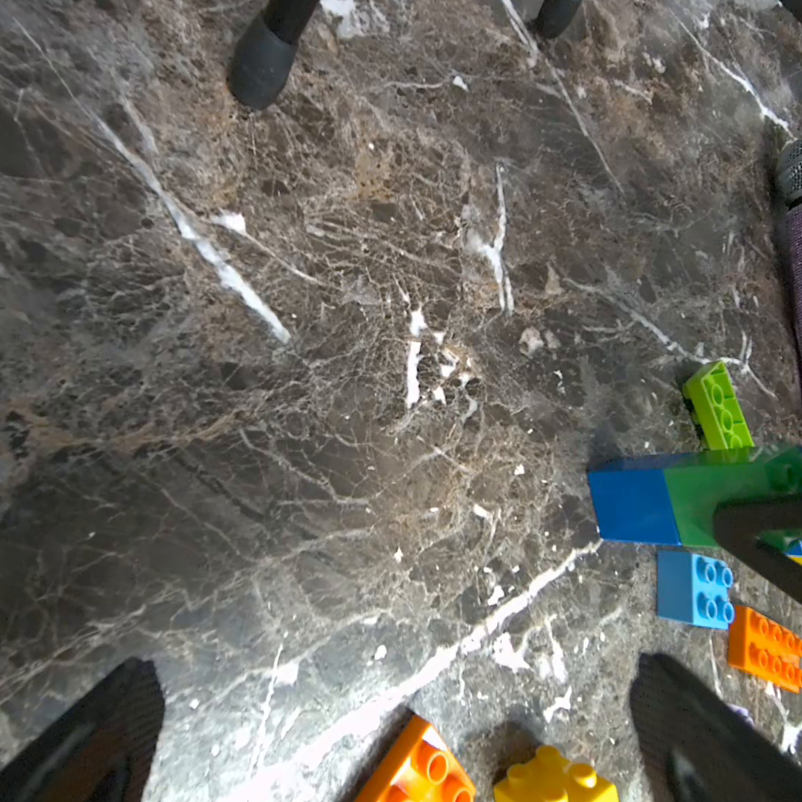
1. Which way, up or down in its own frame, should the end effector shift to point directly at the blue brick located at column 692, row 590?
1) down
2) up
1
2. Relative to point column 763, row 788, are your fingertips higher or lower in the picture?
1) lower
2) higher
2
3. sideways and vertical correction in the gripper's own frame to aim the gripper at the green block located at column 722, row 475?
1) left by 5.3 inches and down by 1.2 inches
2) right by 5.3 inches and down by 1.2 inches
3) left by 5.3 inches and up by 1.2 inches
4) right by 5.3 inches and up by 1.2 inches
2
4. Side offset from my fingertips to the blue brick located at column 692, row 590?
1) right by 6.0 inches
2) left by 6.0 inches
1
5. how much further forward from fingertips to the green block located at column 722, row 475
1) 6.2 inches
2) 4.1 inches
2
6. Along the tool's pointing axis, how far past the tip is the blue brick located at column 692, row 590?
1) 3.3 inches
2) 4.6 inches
2
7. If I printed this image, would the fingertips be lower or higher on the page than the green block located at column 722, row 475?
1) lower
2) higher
1
